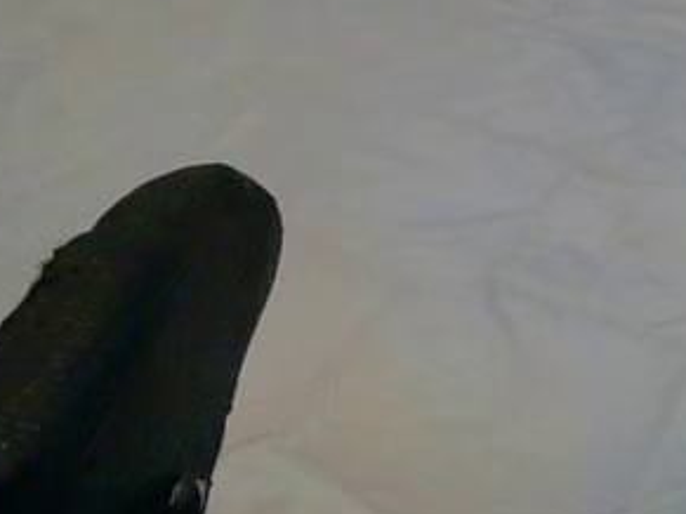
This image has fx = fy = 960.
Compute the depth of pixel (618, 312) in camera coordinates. 15.3 inches
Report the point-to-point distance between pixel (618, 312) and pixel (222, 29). 13.9 inches
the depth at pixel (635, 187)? 17.3 inches
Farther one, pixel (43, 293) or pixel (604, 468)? pixel (604, 468)
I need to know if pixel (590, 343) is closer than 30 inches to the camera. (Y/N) Y
